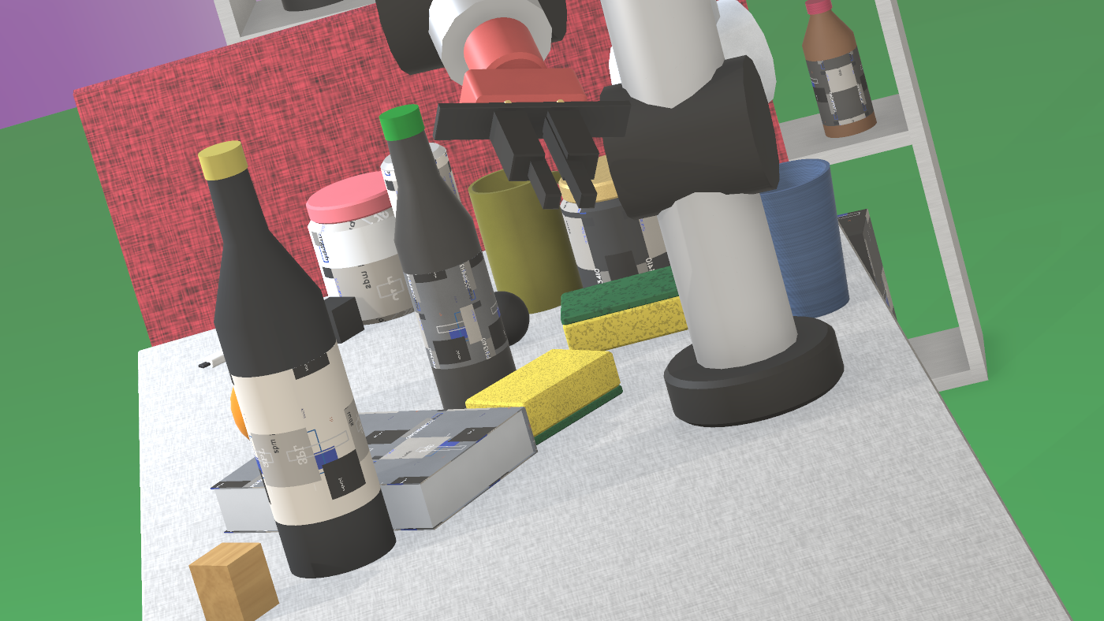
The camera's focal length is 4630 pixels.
> Could you estimate how far the block seen at x=234, y=582 is from the camera (meters)?
3.10 meters.
> Looking at this photo, what's the depth of the bottle seen at x=444, y=268 (meters)?
3.37 meters.
> Distance between the spot at x=422, y=218 and the block seen at x=234, y=582 please
Answer in meters.
0.38 meters.
> Which of these two is further from the camera: the spot at x=473, y=600, the spot at x=602, y=75?
The spot at x=602, y=75.
> In this photo, does the cup seen at x=807, y=237 lie less than 1.4 meters from the point the shot was taken from?
No.
